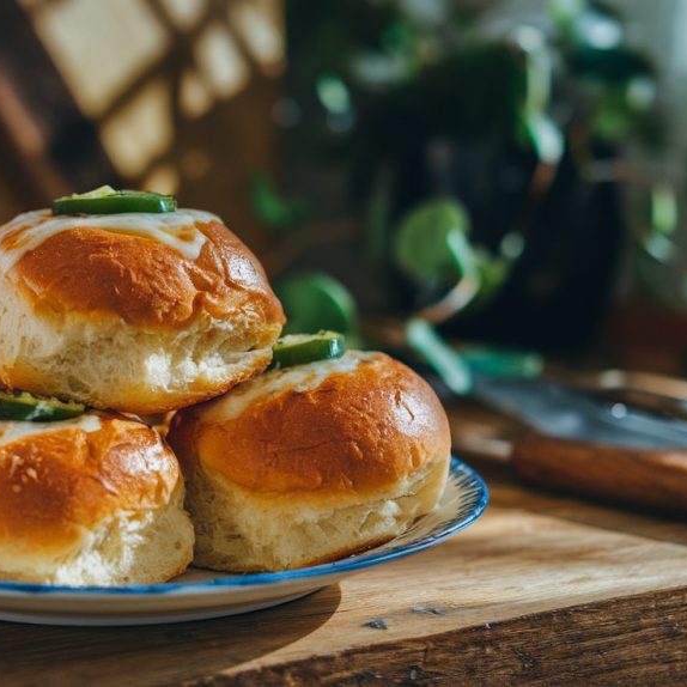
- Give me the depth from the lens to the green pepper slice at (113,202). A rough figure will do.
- approx. 527 millimeters
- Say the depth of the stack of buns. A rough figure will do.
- approx. 486 millimeters
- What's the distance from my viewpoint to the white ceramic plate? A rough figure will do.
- approx. 466 millimeters
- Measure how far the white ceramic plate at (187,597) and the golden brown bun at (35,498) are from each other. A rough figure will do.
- approx. 49 millimeters
